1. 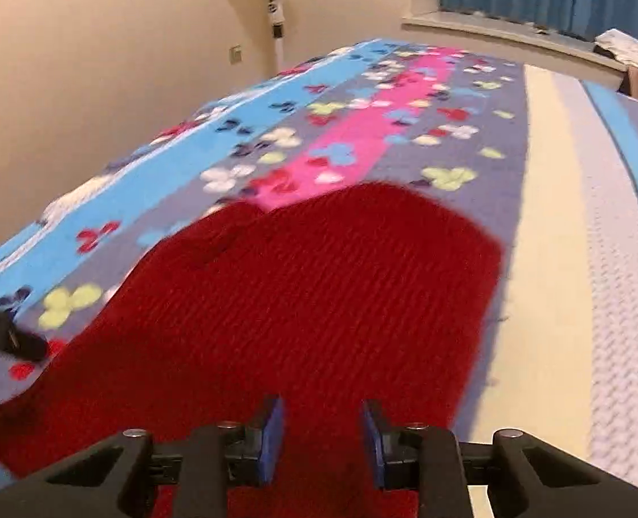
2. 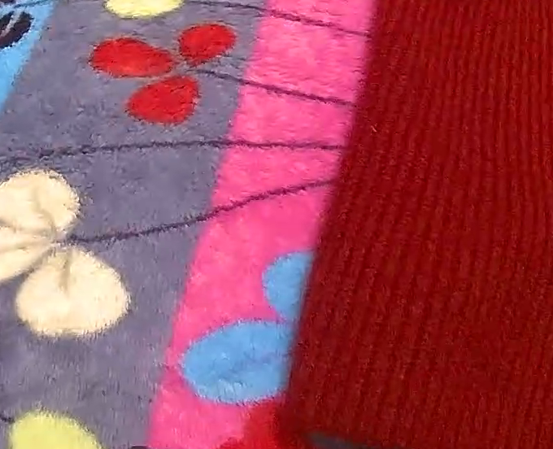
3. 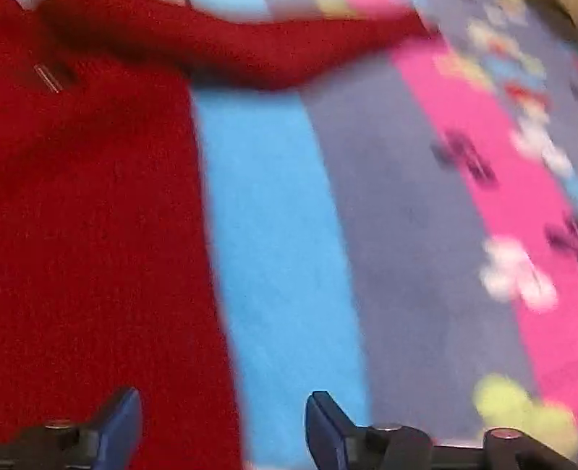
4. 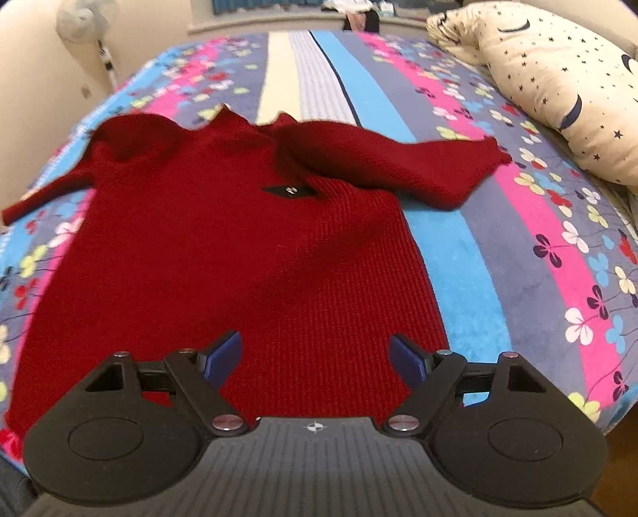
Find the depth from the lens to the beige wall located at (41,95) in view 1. About 113 cm.
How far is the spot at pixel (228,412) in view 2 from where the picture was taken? About 20 cm.
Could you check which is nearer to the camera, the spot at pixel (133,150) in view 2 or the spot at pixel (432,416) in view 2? The spot at pixel (432,416) in view 2.
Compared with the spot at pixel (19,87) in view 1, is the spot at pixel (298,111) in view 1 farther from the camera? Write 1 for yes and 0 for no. 0
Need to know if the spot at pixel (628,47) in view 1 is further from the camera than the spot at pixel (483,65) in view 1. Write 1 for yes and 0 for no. 1
